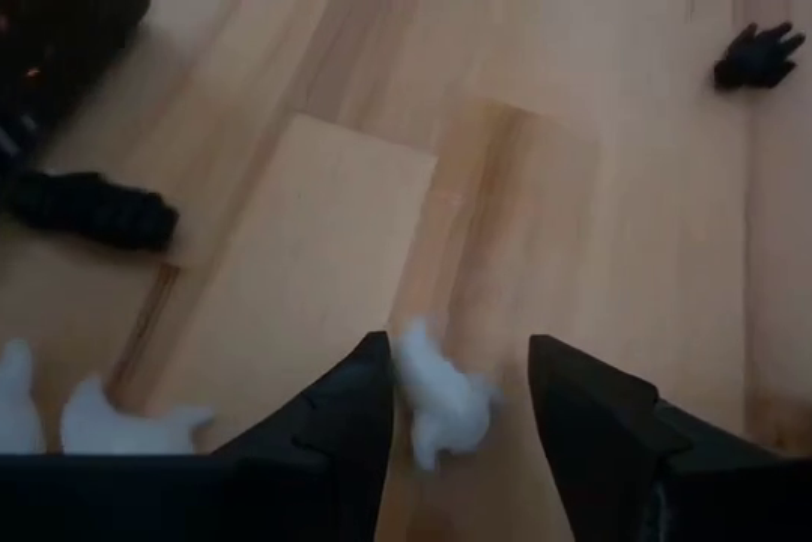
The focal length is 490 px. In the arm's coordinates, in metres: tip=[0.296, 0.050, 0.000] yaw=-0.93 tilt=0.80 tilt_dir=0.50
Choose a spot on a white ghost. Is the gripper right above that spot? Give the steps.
White ghost: pixel (103, 431)
Going straight down, the gripper lands at: (467, 367)
Offset right in the image ≈ -0.074 m
Offset up in the image ≈ -0.017 m
Image right, in the arm's axes = (cos(yaw), sin(yaw)) = (cos(-0.93), sin(-0.93)) = (0.598, -0.802)
Image up, in the arm's axes = (-sin(yaw), cos(yaw)) = (0.802, 0.598)
Move = offset right · image right + offset up · image up = -0.074 · (0.598, -0.802) + (-0.017) · (0.802, 0.598) = (-0.058, 0.049) m
New position = tip + move = (0.296, 0.050) + (-0.058, 0.049) = (0.238, 0.099) m
Length of the move = √((-0.058)² + 0.049²) = 0.076 m
Lined up (within 0.02 m)? 0.076 ≥ 0.02, so no
